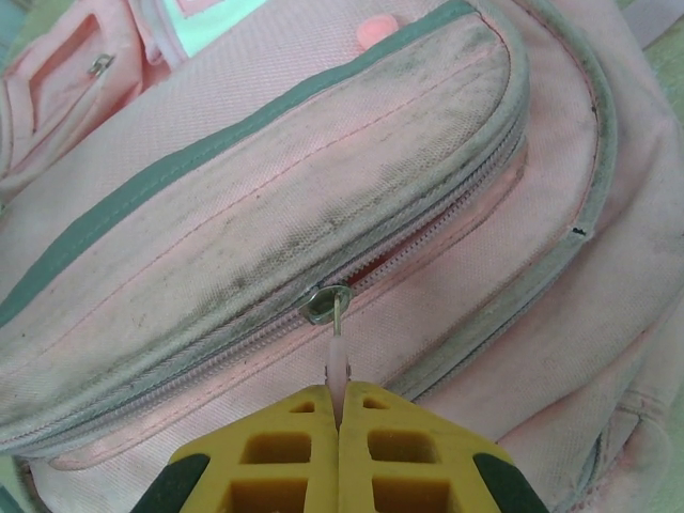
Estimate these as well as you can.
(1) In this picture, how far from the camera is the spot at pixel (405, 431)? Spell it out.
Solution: seven centimetres
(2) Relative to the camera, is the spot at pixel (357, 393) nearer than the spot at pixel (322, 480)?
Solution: no
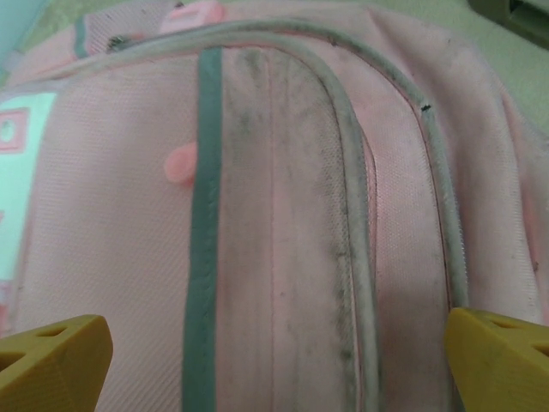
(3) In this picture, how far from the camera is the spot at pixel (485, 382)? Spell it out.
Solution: eight centimetres
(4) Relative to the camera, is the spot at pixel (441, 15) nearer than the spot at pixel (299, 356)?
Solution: no
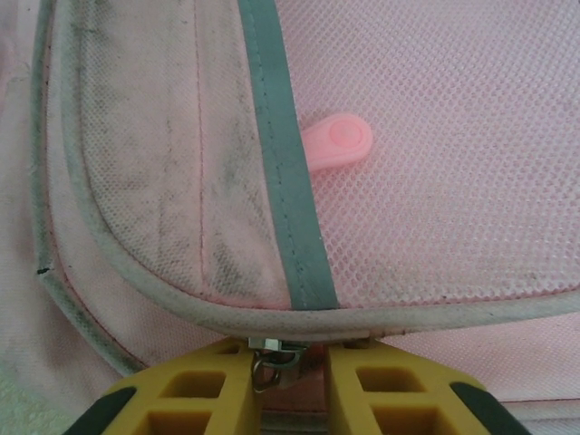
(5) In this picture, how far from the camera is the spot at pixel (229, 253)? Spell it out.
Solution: seven centimetres
